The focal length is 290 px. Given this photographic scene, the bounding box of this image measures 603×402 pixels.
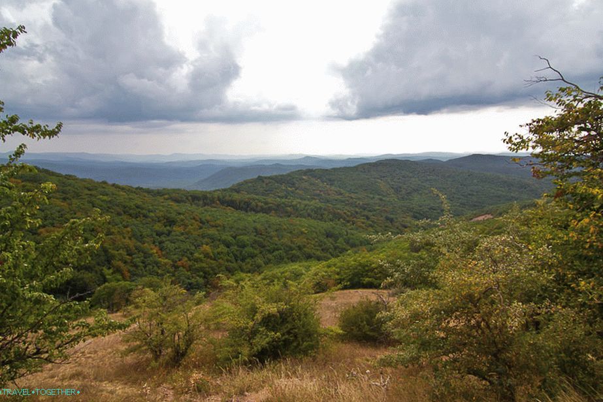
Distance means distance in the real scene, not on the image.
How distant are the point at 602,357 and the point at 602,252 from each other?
1.54m

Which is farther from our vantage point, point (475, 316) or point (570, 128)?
point (570, 128)

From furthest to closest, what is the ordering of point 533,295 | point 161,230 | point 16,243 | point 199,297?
point 161,230 → point 199,297 → point 533,295 → point 16,243

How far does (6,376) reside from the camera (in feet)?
13.1

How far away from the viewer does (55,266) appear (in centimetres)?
446

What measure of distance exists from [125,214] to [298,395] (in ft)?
190

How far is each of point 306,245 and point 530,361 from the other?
5847 centimetres

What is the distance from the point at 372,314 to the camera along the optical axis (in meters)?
12.9

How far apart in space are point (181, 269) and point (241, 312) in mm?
34832

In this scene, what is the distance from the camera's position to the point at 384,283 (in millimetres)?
9383

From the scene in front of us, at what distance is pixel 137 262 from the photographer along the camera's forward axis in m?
38.5

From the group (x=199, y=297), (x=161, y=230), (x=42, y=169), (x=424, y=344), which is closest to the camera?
(x=424, y=344)

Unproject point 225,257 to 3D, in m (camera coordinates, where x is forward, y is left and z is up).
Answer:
(47.84, 12.47, -9.22)

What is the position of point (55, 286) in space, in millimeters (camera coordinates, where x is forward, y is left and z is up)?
(4262, 3580, -1239)

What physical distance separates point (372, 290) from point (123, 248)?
32733 millimetres

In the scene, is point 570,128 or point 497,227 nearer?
point 570,128

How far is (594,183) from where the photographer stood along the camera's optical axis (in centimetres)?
440

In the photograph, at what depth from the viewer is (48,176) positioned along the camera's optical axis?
59.7m

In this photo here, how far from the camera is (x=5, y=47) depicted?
438cm

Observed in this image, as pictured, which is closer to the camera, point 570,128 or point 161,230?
point 570,128

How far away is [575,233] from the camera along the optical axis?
4324mm

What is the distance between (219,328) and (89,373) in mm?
5571

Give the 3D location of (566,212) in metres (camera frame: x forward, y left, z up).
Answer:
(6.64, -6.01, -0.26)
